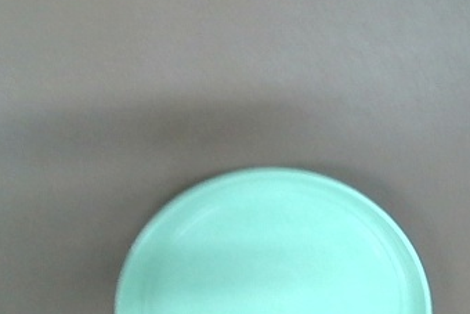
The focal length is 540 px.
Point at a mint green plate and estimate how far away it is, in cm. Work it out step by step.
Position in the image: (285, 256)
Edge pixels: (120, 285), (430, 305)
Apparent size = sqrt((430 - 120)^2 + (305 - 285)^2) = 311 px
True size ≈ 19.3 cm
Depth = focal length * true size / apparent size = 540 * 19.3 / 311 = 33.5 cm
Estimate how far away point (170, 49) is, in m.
0.324
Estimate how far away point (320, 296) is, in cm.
35.0
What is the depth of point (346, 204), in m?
0.328
